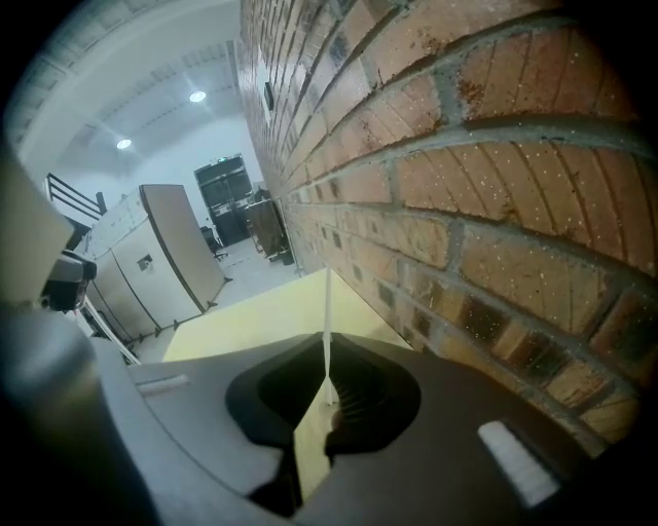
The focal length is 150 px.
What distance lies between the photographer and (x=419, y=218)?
5.41 inches

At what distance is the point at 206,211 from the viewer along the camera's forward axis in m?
4.465

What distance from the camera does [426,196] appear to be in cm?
12.0

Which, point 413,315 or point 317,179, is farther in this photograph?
point 317,179

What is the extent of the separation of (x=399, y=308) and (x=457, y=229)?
0.543 ft

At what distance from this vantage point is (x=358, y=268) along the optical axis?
13.12 inches

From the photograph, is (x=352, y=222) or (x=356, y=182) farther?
(x=352, y=222)

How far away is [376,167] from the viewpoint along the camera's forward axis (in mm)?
162

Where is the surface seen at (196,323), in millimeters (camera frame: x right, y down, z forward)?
(-458, 228, 418)

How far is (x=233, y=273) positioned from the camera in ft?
9.119

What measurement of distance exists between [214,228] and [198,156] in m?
2.574

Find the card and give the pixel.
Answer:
(327,307)

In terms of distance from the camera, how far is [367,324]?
30.7cm

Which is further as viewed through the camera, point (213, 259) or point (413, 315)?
point (213, 259)

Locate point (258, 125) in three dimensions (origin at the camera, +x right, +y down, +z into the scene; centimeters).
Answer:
(-60.2, -112.9, 102.3)

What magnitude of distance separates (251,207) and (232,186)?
3523mm

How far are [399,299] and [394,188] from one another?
16.1cm

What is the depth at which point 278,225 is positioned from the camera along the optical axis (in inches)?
102.56
